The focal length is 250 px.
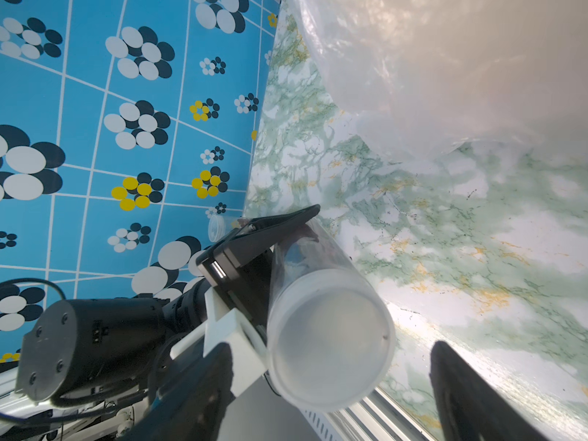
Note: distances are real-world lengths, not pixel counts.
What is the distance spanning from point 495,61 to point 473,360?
0.303m

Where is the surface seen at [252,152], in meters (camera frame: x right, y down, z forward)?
(-0.118, -0.191, 0.756)

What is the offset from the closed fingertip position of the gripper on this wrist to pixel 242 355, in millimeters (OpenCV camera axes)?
(-39, 17, 39)

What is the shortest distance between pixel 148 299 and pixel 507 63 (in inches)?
11.30

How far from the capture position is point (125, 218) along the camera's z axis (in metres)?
0.632

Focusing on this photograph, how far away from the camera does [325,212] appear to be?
0.447 m

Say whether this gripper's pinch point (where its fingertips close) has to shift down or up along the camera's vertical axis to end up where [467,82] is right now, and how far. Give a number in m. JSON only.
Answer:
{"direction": "up", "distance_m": 0.094}

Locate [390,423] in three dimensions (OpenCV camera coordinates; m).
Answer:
(0.132, 0.257, 0.323)

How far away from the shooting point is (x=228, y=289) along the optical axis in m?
0.204

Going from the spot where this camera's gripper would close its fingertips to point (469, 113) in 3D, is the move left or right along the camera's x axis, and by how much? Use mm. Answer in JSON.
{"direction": "right", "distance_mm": 56}

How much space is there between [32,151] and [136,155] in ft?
0.506

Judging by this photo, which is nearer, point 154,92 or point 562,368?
point 562,368

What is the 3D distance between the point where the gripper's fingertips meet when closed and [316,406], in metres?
0.023

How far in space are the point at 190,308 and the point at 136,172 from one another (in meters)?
0.503

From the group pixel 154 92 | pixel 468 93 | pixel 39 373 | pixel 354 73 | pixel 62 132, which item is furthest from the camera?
pixel 154 92

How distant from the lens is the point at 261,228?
0.733ft

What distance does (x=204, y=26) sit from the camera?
2.008 ft

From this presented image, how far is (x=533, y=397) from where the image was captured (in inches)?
8.46

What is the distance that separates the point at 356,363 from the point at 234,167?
2.279ft

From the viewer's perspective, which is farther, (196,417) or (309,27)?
(309,27)

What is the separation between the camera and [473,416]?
0.060 m

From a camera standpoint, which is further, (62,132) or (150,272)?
(150,272)

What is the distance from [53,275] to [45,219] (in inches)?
4.49

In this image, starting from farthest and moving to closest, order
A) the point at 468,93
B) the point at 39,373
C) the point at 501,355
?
the point at 501,355 > the point at 39,373 > the point at 468,93

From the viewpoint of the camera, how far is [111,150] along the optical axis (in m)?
0.583

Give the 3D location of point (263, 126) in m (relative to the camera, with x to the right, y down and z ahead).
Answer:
(-0.072, -0.223, 0.636)

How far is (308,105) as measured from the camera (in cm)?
50.1
